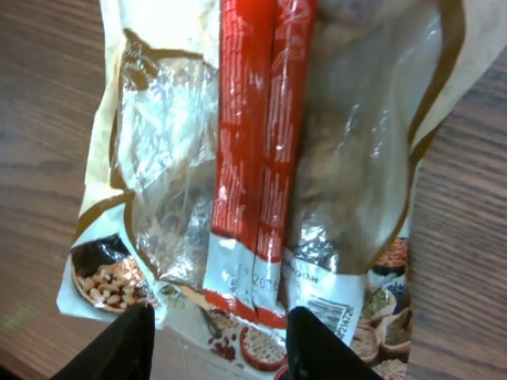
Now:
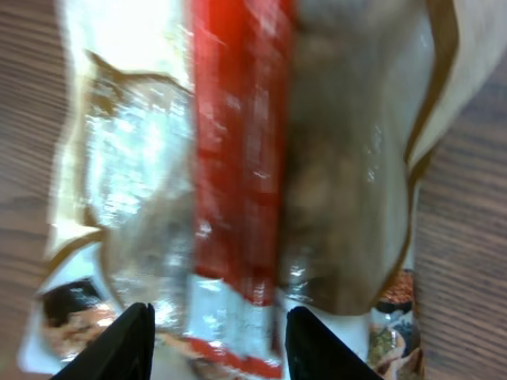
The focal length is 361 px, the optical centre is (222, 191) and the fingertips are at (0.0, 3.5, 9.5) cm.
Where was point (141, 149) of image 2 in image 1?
[167, 119]
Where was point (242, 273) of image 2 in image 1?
[257, 234]
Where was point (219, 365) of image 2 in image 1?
[231, 315]
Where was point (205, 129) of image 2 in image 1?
[227, 103]
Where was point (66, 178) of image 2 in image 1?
[97, 143]
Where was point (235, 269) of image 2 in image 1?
[250, 230]
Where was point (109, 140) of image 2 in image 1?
[138, 110]
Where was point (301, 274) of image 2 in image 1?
[308, 237]
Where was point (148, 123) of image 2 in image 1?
[174, 95]
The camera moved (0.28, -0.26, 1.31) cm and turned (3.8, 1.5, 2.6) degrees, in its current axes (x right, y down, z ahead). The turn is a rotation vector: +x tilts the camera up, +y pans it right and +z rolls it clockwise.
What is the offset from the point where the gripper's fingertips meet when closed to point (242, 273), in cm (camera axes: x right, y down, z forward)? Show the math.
Same point in image 1: (257, 234)
Lens distortion: small
Corrected for the turn = (257, 234) rotated by (-3.8, -1.5, -2.6) degrees = (250, 257)
Shift in y = 257 - 273 = -16 px
Pixels from centre = 257 - 191 = 66 px
Depth = (focal length * move down - pixels from centre * move ahead) / shift = (361 * (-0.26) - 66 * 1.31) / (-16) = (-93.86 - 86.46) / (-16) = -180.32 / (-16) = 11.3 cm
Right of the camera = (x - centre x) * depth / focal length = (242 - 222) * 11.3 / 361 = 0.6 cm
Down from the camera = (y - centre y) * depth / focal length = (273 - 191) * 11.3 / 361 = 2.6 cm
From the fingertips = (right, down, depth) - fingertips = (0.6, 2.6, 11.3) - (0.0, 3.5, 9.5) = (0.6, -0.9, 1.8) cm
If I closed now, would that point be between the fingertips? no
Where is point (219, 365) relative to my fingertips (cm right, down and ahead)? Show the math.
Same point in image 1: (231, 315)
Lens distortion: small
Corrected for the turn = (231, 315) rotated by (-3.8, -1.5, -2.6) degrees = (228, 342)
Shift in y = 342 - 365 = -23 px
Pixels from centre = 342 - 191 = 151 px
Depth = (focal length * move down - pixels from centre * move ahead) / shift = (361 * (-0.26) - 151 * 1.31) / (-23) = (-93.86 - 197.81) / (-23) = -291.67 / (-23) = 12.7 cm
Right of the camera = (x - centre x) * depth / focal length = (219 - 222) * 12.7 / 361 = -0.1 cm
Down from the camera = (y - centre y) * depth / focal length = (365 - 191) * 12.7 / 361 = 6.1 cm
From the fingertips = (right, down, depth) - fingertips = (-0.1, 6.1, 12.7) - (0.0, 3.5, 9.5) = (-0.1, 2.6, 3.2) cm
If I closed now, would that point be between the fingertips? no
